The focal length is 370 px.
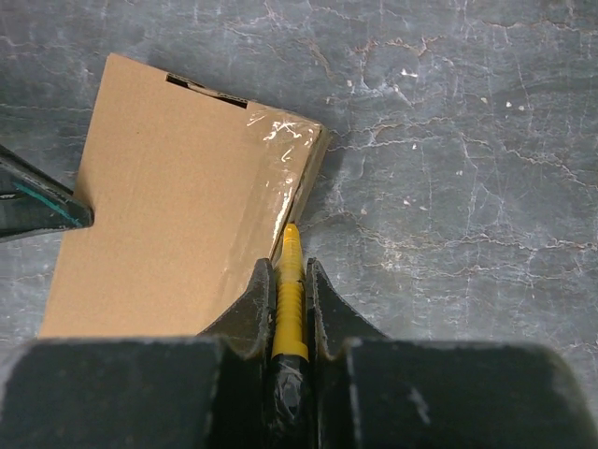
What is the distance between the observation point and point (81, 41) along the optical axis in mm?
238

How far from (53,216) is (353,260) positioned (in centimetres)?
17.7

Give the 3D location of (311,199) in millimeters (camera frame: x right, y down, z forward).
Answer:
(9, -16, 227)

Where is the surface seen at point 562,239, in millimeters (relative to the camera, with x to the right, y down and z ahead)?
(153, 9, 208)

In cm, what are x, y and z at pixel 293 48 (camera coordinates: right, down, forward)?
(-0.2, -10.6, 21.7)

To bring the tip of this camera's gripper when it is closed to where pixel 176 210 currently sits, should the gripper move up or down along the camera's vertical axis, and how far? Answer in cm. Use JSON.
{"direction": "up", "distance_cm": 2.7}

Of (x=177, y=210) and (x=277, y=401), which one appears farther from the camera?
(x=177, y=210)

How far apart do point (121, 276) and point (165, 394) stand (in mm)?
210

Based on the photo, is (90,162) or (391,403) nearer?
(391,403)

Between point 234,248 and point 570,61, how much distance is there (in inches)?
8.18

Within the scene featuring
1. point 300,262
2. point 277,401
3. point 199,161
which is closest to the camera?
point 277,401

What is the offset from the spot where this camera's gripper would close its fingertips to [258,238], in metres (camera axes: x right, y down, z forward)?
(-0.018, -0.011, 0.045)

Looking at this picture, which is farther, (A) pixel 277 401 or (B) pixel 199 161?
(B) pixel 199 161

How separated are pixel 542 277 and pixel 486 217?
4.8 centimetres

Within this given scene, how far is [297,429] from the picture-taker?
7.6 cm

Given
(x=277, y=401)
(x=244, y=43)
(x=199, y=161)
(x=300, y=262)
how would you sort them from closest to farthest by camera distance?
(x=277, y=401) → (x=300, y=262) → (x=199, y=161) → (x=244, y=43)

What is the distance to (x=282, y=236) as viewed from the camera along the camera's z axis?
193 millimetres

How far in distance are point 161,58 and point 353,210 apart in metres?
0.16

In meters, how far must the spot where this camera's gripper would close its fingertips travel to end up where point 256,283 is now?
0.04

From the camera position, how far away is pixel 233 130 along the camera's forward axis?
0.19 metres

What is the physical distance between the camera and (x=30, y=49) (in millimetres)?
244

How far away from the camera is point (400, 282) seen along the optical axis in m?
0.23

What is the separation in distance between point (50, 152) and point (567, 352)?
35.8 cm

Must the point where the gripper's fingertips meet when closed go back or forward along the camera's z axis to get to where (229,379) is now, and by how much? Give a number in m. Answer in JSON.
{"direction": "back", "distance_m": 0.106}

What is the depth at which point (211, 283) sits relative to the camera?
204 millimetres

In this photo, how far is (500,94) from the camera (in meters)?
0.20

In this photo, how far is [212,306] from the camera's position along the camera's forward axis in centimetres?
20.6
